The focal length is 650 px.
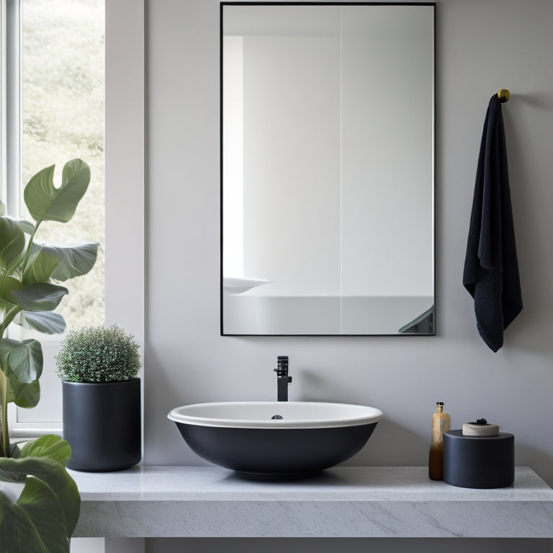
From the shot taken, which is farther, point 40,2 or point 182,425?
point 40,2

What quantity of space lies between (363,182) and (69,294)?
1139 millimetres

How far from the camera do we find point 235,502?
1.74m

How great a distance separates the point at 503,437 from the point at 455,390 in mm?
303

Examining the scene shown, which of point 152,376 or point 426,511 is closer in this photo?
point 426,511

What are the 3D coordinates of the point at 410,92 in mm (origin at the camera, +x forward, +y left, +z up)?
(2139, -442, 609)

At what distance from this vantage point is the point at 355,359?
84.3 inches

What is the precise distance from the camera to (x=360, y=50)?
7.02 ft

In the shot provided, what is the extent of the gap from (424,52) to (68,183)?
1.22 meters

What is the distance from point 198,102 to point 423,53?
764 millimetres

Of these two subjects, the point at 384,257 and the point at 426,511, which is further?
the point at 384,257

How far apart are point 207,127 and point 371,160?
0.56m

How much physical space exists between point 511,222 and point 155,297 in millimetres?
1187

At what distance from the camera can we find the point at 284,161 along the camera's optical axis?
7.06 ft

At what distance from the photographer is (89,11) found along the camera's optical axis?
7.78 feet

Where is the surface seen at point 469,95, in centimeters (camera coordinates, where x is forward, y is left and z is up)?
(215, -64, 60)

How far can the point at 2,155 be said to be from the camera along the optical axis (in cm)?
235

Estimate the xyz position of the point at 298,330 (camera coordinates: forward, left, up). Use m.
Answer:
(2.14, -0.07, -0.18)

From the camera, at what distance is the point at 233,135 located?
2.15 m

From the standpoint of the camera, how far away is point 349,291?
2.14 metres

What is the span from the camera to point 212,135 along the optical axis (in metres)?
2.16
